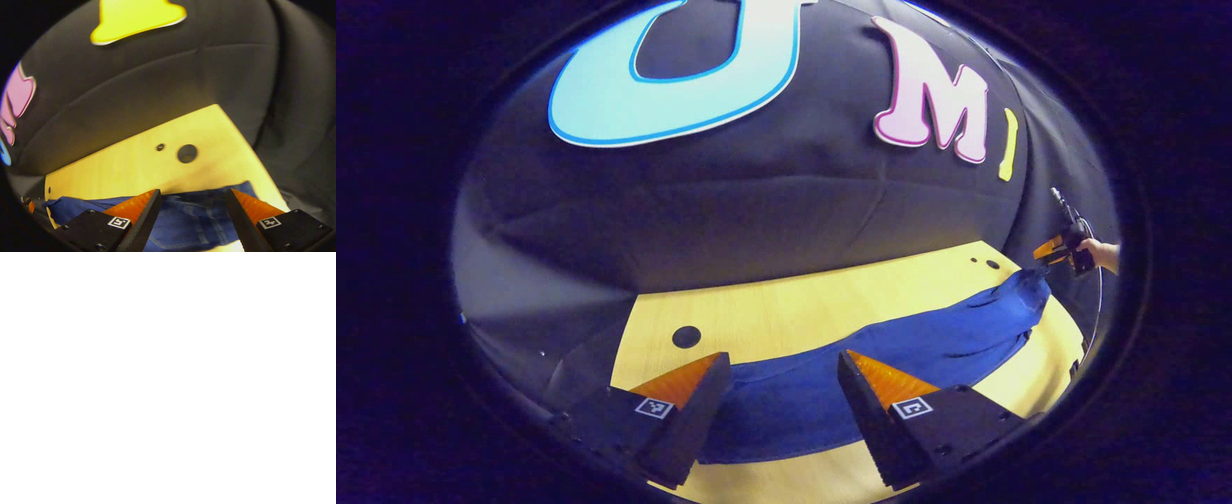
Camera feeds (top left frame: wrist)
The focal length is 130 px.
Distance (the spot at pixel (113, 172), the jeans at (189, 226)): 10.5 in.
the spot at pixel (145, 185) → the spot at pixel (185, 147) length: 5.8 in.
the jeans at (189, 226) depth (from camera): 6.8 in.
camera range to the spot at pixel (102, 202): 11.1 in.
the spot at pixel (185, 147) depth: 12.6 in.
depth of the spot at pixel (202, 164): 10.6 in.
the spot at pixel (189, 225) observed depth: 6.9 in.
